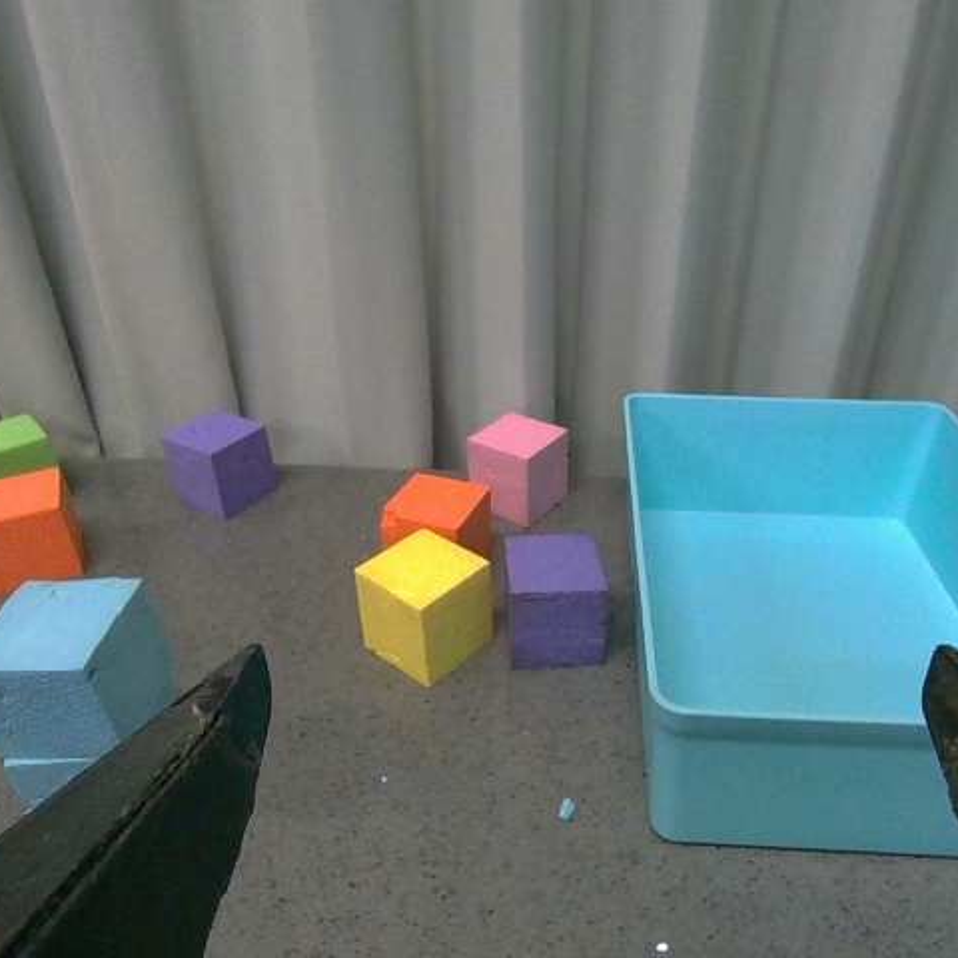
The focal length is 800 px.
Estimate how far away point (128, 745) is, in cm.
7.8
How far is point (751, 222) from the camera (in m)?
0.65
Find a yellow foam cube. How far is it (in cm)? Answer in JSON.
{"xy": [424, 593], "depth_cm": 45.4}
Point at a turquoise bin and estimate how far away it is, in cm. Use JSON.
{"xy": [823, 539], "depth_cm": 61.1}
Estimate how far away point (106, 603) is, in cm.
36.6
